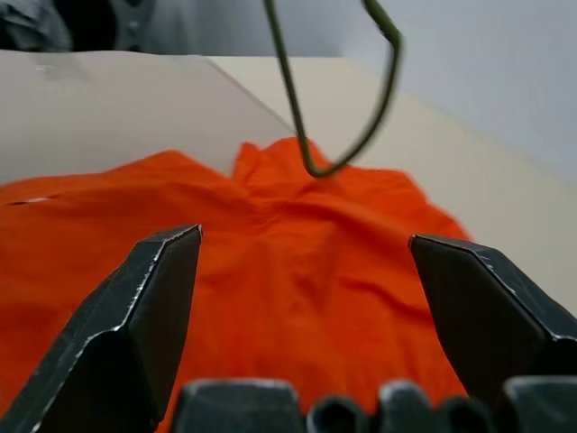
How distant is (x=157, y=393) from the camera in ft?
0.213

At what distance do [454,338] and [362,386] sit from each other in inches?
6.07

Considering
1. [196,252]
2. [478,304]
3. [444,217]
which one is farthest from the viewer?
[444,217]

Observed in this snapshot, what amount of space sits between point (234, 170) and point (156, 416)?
0.341 m

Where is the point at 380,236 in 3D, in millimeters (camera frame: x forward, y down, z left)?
(309, 19, -85)

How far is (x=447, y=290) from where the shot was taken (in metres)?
0.084

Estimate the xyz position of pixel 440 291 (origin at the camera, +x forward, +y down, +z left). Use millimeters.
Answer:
(88, 19, -40)

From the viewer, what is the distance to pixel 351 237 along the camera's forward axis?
12.28 inches

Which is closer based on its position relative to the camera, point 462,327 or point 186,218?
point 462,327

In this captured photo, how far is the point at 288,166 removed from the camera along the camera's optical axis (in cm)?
37.4

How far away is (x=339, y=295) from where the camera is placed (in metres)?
0.278

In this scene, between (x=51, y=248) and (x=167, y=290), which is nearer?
(x=167, y=290)

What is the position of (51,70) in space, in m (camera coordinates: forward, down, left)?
(0.503, -0.205, 0.328)

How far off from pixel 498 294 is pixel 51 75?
1.955 feet

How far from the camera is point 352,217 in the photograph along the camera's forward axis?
31.1 centimetres

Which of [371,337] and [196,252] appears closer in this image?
[196,252]

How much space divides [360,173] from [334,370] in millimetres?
269

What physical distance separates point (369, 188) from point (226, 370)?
0.263 meters

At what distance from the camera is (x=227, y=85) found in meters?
0.593

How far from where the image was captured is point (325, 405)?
5.8cm

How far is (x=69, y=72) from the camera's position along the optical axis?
51.2 cm

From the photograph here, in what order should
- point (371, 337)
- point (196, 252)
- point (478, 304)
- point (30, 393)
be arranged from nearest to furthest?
point (30, 393) → point (478, 304) → point (196, 252) → point (371, 337)
